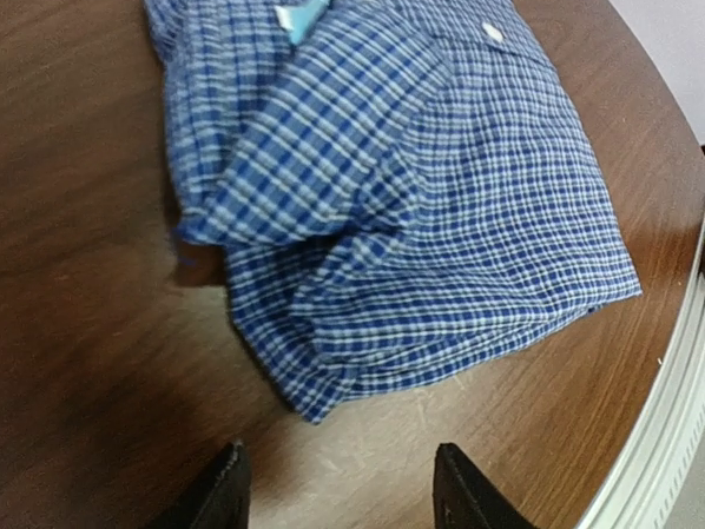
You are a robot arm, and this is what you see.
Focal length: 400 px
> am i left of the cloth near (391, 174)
Yes.
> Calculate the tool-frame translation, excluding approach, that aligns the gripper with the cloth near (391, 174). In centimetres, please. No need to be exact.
Move 1 cm to the right and 6 cm up.
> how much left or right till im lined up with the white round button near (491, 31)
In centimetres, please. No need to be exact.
From here, 8 cm to the right.
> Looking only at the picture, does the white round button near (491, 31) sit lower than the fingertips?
No.
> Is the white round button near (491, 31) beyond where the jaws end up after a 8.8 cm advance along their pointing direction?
Yes.
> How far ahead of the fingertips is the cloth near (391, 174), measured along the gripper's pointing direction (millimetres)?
56 mm in the pointing direction.
